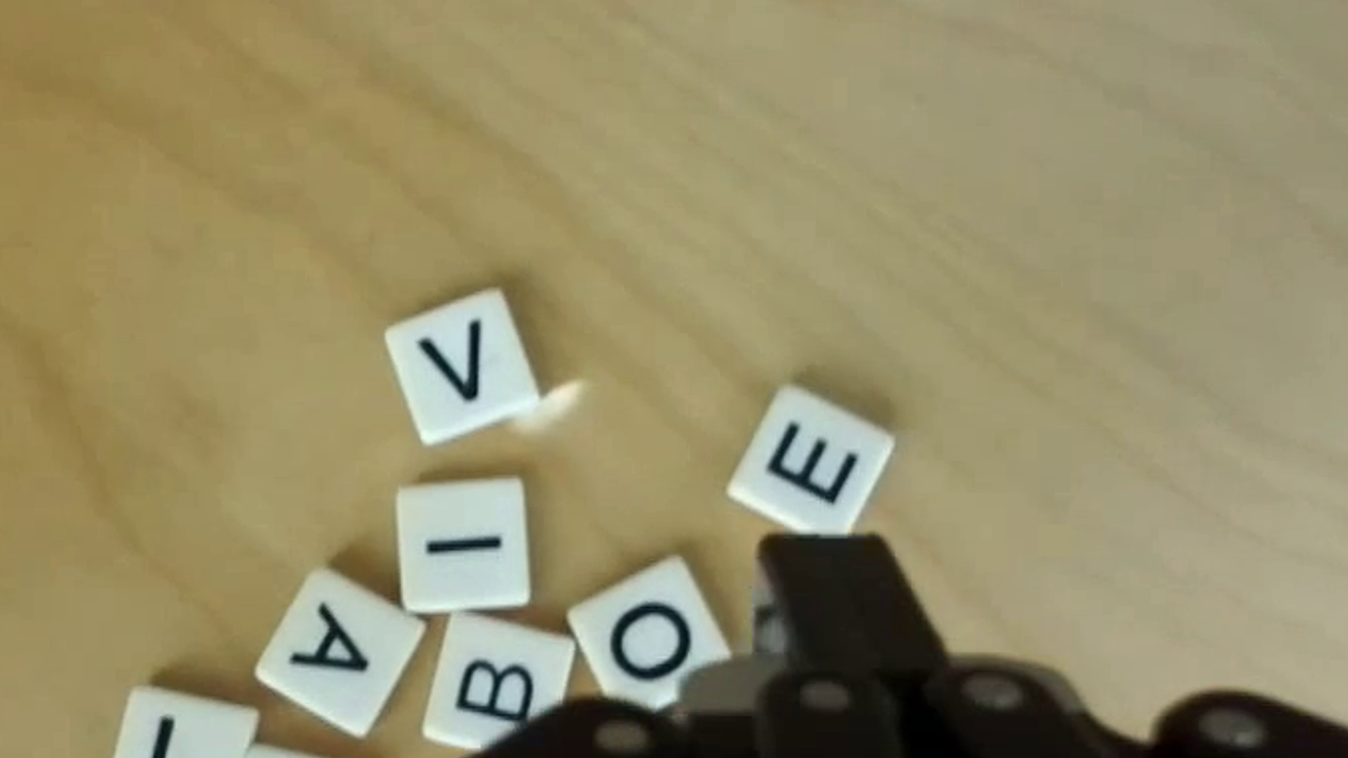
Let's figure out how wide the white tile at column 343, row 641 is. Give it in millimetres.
19 mm
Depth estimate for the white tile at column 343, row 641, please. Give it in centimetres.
21.1 cm
